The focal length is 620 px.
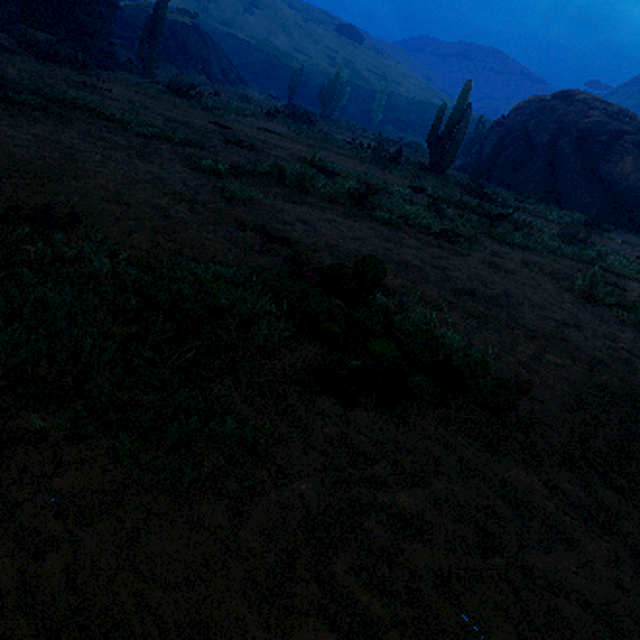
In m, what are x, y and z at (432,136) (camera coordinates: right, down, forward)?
(3.30, -5.54, 18.60)

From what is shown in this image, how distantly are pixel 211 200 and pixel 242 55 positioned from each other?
6065 cm

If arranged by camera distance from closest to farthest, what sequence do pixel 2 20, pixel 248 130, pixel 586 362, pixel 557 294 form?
pixel 586 362 → pixel 557 294 → pixel 248 130 → pixel 2 20

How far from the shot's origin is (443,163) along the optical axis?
18750 millimetres

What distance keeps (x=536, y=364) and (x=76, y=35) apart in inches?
767

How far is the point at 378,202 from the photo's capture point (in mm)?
9752

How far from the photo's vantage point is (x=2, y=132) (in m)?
6.12

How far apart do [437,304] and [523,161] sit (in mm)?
23687

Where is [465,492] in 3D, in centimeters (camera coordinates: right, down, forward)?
(58, 69, 274)

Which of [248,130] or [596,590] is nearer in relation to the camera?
[596,590]

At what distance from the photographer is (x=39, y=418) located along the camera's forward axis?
2081 mm

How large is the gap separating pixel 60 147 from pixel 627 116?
2672 cm

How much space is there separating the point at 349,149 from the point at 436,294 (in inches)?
544

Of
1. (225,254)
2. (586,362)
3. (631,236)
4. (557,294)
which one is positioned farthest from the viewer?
(631,236)

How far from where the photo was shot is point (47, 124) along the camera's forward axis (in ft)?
24.0

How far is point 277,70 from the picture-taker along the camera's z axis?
61.1 meters

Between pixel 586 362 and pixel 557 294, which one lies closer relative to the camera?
pixel 586 362

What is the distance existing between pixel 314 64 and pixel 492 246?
215 feet

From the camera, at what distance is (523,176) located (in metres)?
26.6

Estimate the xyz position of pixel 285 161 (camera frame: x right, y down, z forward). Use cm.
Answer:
(-69, -308, 1172)

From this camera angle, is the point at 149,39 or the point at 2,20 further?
the point at 149,39

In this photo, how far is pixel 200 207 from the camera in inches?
228

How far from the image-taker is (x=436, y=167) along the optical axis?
19.1m
